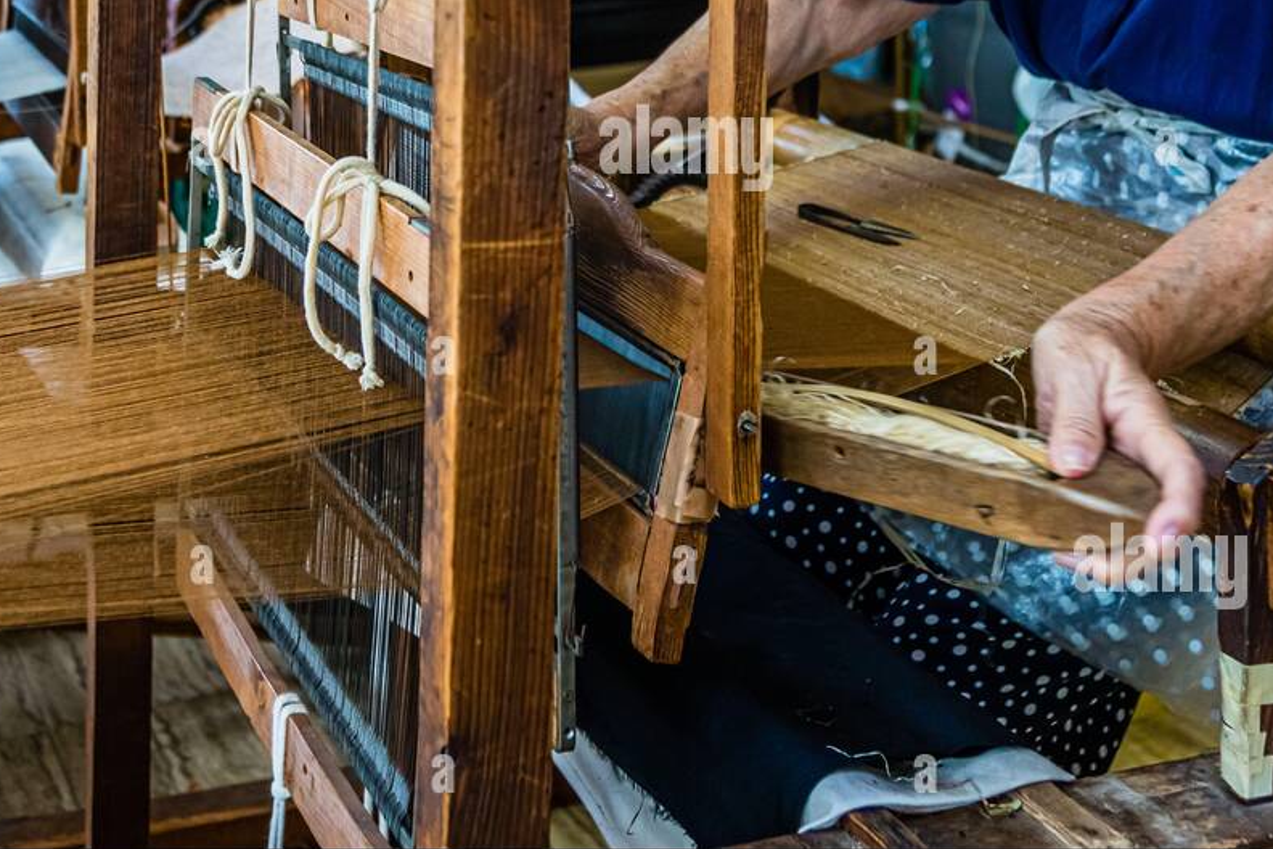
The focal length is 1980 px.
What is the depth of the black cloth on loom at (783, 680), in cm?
158.5
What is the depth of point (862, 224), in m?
1.87
